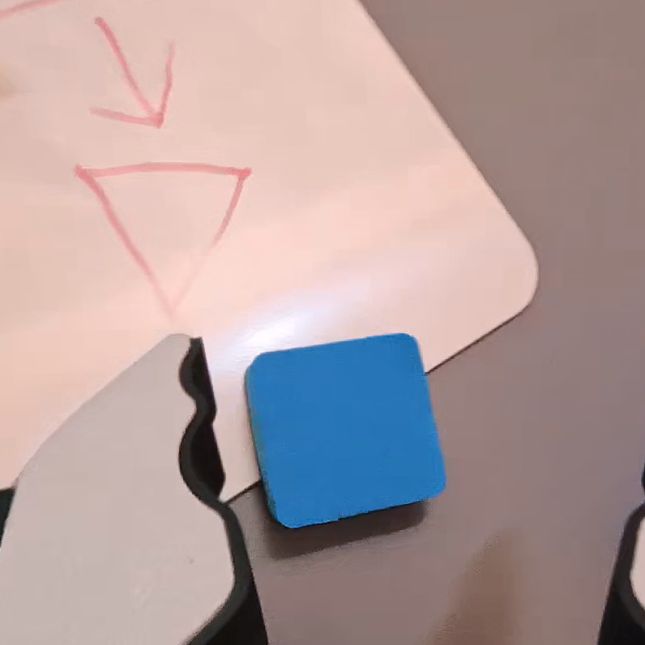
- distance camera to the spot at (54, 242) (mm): 214
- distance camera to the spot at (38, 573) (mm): 79
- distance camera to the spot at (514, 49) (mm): 268
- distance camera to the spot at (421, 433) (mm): 186
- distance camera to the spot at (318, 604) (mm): 188
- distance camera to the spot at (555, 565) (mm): 199
